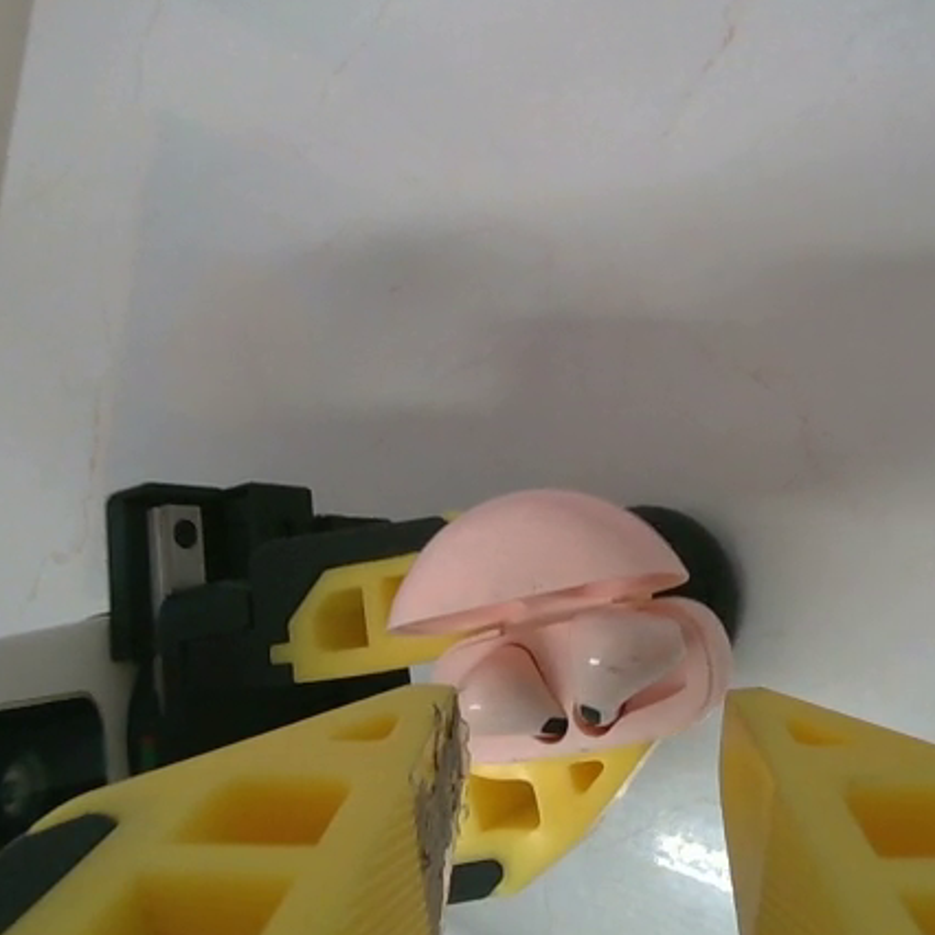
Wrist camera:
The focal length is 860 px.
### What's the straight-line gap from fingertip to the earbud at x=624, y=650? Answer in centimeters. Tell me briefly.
Distance from the fingertips to the earbud at x=624, y=650: 2.2 cm.

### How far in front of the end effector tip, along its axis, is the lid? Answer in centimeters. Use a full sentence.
Along the tool axis, the lid sits beyond the tool tip by 3.1 cm.

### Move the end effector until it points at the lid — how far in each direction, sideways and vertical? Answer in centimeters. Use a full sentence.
Getting the TCP in line with the lid takes 0.6 cm left and 0.2 cm up.

